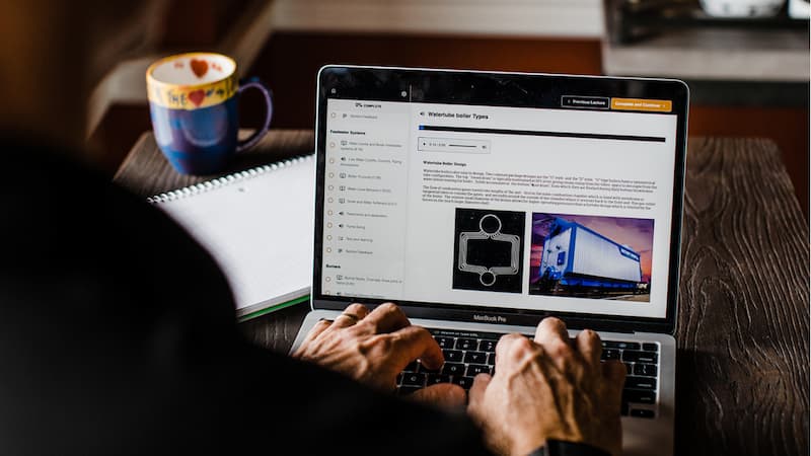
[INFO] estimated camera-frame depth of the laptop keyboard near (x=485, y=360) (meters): 1.176
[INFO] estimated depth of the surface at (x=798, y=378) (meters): 1.169
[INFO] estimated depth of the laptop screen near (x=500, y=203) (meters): 1.194
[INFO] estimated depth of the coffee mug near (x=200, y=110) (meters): 1.442
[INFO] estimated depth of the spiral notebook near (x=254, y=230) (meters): 1.353
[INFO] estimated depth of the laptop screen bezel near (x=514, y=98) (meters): 1.194
